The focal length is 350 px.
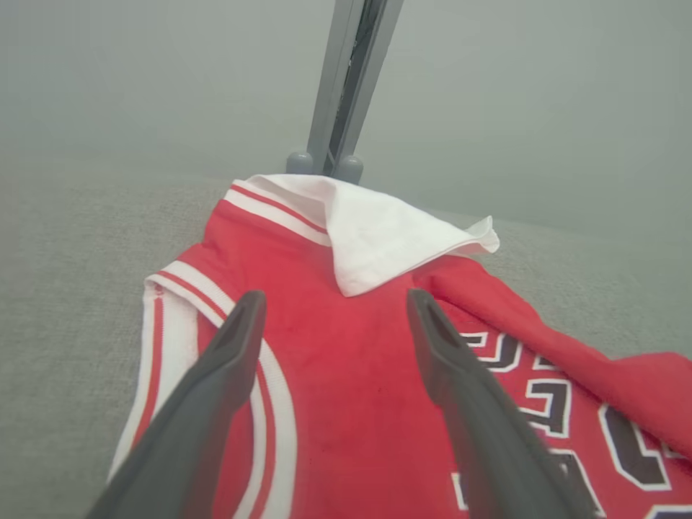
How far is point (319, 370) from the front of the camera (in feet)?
0.474

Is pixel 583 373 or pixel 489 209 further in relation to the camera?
pixel 489 209

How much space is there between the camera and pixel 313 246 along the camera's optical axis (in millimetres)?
189

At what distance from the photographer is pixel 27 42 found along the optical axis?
0.370 meters

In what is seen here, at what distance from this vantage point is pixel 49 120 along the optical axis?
0.433 metres

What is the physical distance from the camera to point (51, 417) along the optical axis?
0.375 ft

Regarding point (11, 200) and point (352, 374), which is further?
point (11, 200)

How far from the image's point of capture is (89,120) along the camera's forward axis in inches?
17.35

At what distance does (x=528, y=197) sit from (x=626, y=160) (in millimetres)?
156

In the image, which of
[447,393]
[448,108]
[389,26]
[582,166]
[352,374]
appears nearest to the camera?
[447,393]

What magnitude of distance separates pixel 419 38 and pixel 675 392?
1.415 feet

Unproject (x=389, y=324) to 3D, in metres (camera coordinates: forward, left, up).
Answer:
(0.164, -0.021, -0.030)

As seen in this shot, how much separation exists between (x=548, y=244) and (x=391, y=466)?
24.3 cm

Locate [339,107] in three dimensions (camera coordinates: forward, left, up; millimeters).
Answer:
(482, 8, 205)

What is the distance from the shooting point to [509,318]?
174 millimetres

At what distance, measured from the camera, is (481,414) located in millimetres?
65

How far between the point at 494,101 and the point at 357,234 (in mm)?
425

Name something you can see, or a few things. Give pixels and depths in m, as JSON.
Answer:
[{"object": "turned-over white sleeve", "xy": [384, 230], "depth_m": 0.181}]
